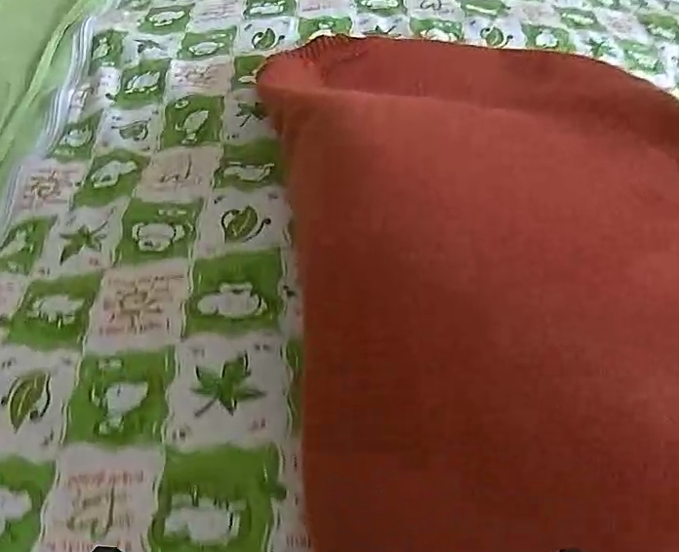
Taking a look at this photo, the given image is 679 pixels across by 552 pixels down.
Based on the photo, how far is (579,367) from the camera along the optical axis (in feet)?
0.568

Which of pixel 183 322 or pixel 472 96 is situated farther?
pixel 472 96

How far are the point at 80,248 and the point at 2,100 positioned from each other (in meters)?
0.206

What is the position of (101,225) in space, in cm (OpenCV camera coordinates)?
(-11.6, -2.8, 28.1)

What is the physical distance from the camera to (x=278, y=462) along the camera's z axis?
18.8cm

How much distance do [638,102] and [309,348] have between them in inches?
9.13

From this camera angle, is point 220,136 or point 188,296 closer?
point 188,296

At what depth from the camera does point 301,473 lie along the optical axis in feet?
0.605

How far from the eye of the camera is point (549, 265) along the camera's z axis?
19.9cm

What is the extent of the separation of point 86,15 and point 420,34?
27.4 cm

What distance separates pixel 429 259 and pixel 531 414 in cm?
6.1

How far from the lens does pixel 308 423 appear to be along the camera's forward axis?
0.565 ft

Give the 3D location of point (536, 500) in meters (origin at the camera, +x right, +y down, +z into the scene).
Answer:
(0.055, 0.060, 0.151)

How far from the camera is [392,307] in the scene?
0.185 metres

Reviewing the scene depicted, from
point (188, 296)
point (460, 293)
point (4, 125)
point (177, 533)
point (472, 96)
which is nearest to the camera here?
point (177, 533)

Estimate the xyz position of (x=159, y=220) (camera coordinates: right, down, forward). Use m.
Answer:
(-0.086, -0.028, 0.281)

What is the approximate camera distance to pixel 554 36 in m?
0.403

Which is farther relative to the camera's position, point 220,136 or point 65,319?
point 220,136

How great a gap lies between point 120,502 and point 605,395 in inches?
6.19

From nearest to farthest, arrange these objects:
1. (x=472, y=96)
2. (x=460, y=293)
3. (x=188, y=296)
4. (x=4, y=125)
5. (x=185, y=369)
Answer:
(x=460, y=293) < (x=185, y=369) < (x=188, y=296) < (x=472, y=96) < (x=4, y=125)

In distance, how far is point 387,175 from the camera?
22.7cm

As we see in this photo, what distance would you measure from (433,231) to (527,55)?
0.187 metres

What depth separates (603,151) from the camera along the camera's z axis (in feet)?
0.851
